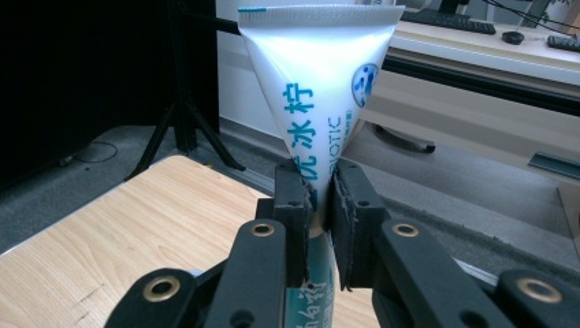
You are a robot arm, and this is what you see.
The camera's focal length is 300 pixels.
estimated depth of point (x=241, y=133): 70 in
point (x=55, y=58) camera distance: 47 in
point (x=58, y=171) distance from lens: 57 in
point (x=58, y=171) → point (x=123, y=66) length: 24 in
point (x=92, y=204) distance from viewpoint: 19 in
point (x=32, y=284) depth: 15 in
